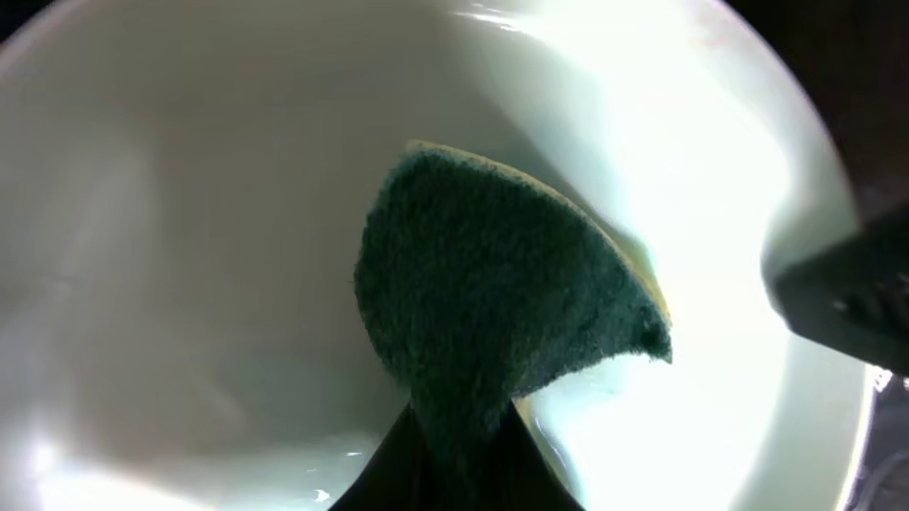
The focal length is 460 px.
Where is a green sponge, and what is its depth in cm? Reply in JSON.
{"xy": [503, 297], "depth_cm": 8.4}
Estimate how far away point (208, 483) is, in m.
0.087
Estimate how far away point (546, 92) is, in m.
0.093
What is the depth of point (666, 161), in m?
0.098
